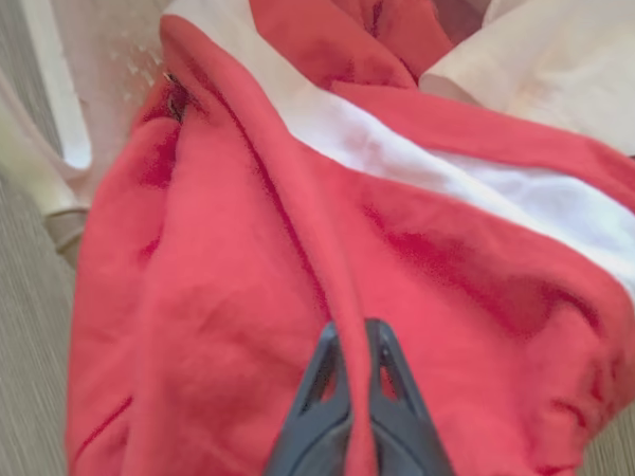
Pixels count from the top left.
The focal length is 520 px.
Query: Looking at this photo, what's the depth of the surface at (383, 334)?
Result: 93 mm
Query: Assess if the surface at (349, 413) is at a larger distance from the camera than the surface at (75, 122). Answer yes or no.
Result: no
Query: The surface at (595, 240) vs the surface at (231, 29), which is nearer the lens?
Result: the surface at (595, 240)
